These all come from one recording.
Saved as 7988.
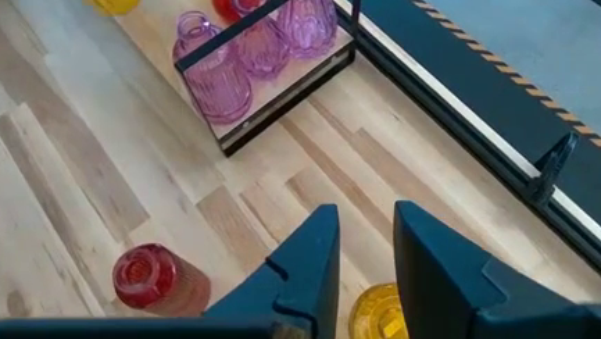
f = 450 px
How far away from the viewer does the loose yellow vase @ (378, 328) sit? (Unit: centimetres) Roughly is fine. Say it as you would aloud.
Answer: Thirty-seven centimetres
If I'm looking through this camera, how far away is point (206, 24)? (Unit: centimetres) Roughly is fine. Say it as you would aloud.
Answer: Thirty-nine centimetres
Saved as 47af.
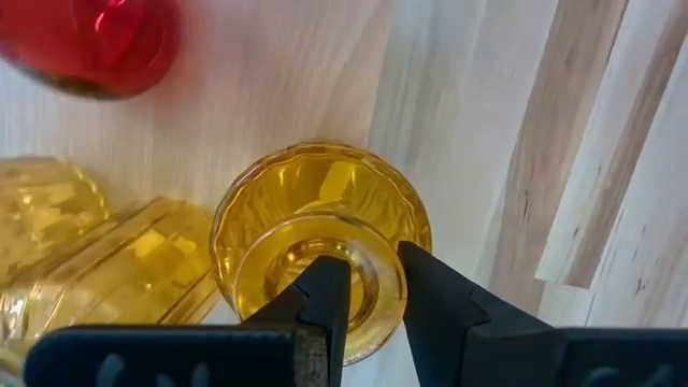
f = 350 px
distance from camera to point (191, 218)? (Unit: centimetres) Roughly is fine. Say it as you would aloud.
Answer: Seventeen centimetres
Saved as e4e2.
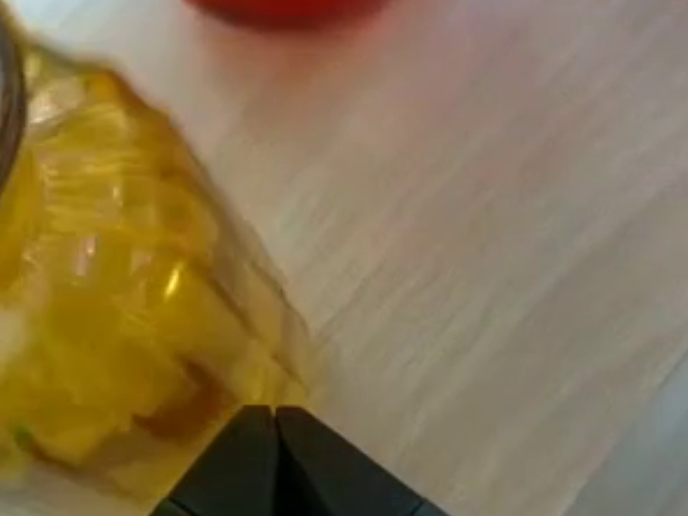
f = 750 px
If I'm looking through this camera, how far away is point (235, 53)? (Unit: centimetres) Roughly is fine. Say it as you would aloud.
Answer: Nineteen centimetres
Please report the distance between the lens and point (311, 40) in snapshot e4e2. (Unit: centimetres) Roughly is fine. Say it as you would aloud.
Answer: Nineteen centimetres
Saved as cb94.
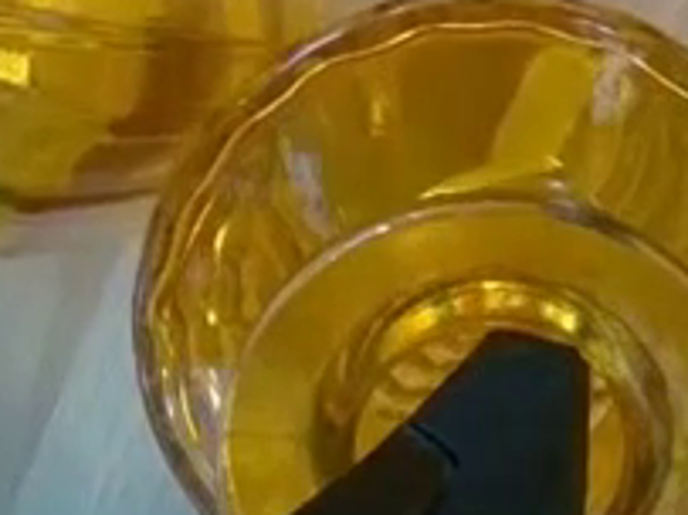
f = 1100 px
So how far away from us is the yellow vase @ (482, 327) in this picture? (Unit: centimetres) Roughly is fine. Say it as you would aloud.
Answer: Nine centimetres
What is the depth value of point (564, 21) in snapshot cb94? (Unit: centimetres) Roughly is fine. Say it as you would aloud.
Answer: Ten centimetres
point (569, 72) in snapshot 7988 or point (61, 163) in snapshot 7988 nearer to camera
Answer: Point (61, 163) in snapshot 7988
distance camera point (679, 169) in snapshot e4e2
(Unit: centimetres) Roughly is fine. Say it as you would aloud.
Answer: Seventeen centimetres
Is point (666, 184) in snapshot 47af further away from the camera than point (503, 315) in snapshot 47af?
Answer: Yes
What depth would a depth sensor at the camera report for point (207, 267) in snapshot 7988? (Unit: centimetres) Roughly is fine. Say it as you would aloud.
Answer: Forty-eight centimetres
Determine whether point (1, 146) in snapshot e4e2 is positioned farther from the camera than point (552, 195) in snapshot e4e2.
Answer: No
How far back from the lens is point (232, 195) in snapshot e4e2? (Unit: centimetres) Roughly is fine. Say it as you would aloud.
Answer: Eighteen centimetres
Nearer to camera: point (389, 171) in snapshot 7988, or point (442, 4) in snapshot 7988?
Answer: Point (389, 171) in snapshot 7988
